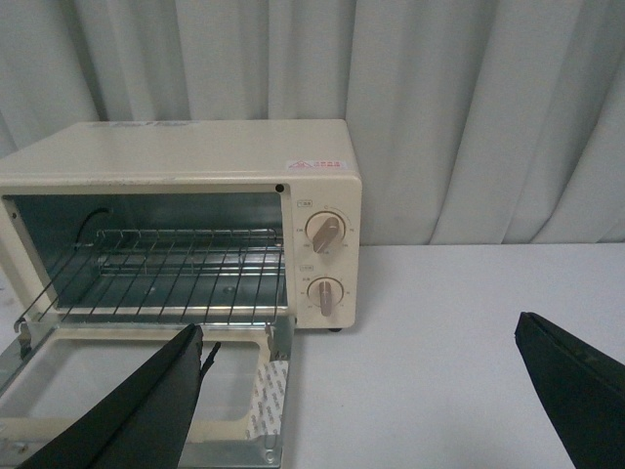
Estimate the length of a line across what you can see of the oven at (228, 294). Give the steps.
True size ≈ 31.7 cm
Edges: (15, 294), (354, 294)
Apparent size = 354 - 15 = 339 px
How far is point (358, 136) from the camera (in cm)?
47.3
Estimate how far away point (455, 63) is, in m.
0.437
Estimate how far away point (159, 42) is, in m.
0.429
